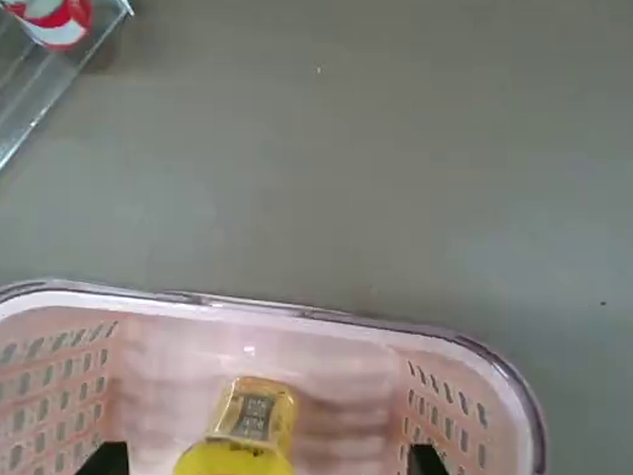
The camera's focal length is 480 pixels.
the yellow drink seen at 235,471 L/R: left
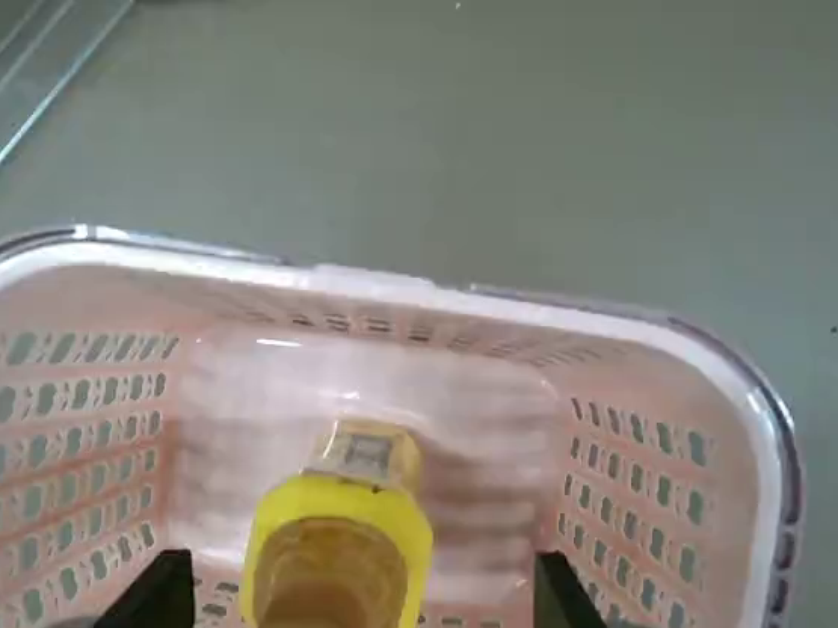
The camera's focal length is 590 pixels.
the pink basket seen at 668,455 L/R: right
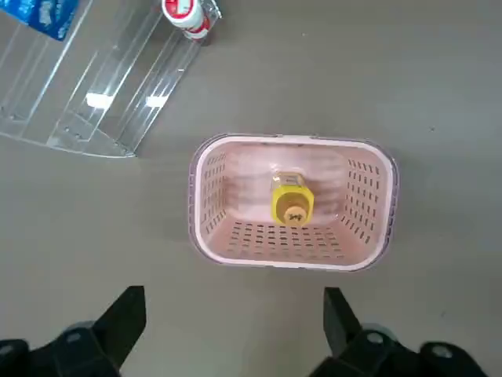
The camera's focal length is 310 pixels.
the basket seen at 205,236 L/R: left
